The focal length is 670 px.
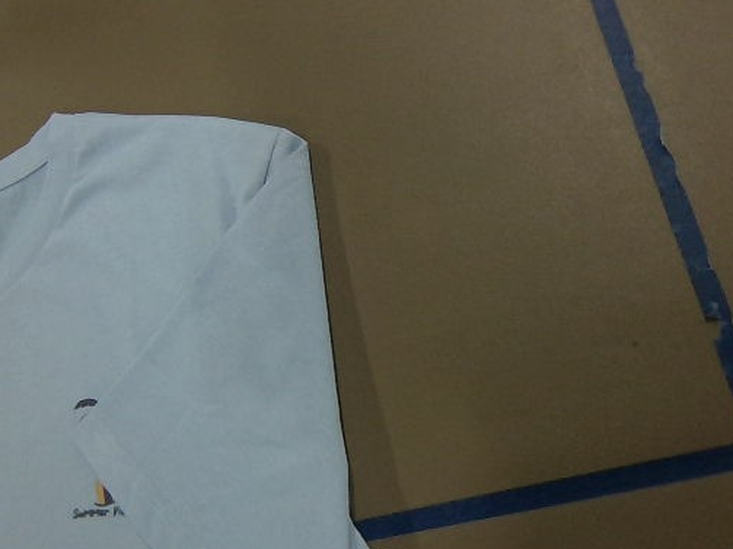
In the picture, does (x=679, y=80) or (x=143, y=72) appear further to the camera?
(x=143, y=72)

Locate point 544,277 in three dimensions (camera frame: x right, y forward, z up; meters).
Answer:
(0.080, 0.306, -0.001)

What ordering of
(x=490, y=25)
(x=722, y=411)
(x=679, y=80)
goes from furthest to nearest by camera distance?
(x=490, y=25) > (x=679, y=80) > (x=722, y=411)

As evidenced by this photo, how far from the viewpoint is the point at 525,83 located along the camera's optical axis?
1.083 feet

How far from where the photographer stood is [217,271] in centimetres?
36.1

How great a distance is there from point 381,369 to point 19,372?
0.731ft

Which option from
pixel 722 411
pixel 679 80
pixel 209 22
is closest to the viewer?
pixel 722 411

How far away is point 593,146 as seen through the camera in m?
0.312

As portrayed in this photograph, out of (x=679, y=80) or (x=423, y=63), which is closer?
(x=679, y=80)

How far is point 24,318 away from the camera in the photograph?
398 millimetres

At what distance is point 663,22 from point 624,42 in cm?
1.9

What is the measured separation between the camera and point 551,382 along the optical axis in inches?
11.59

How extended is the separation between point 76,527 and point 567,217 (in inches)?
11.71

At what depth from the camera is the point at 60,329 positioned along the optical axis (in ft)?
1.271

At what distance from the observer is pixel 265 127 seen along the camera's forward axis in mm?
372

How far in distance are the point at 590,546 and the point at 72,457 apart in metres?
0.269

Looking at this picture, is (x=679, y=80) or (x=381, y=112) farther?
(x=381, y=112)

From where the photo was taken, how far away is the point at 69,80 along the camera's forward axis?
1.412ft

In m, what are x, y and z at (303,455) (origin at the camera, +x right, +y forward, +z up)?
(-0.030, 0.320, -0.087)

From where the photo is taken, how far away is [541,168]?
0.318 meters

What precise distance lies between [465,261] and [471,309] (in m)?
0.023

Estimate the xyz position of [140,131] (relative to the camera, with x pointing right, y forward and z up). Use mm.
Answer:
(-135, 402, 85)

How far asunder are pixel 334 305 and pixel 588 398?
125 millimetres
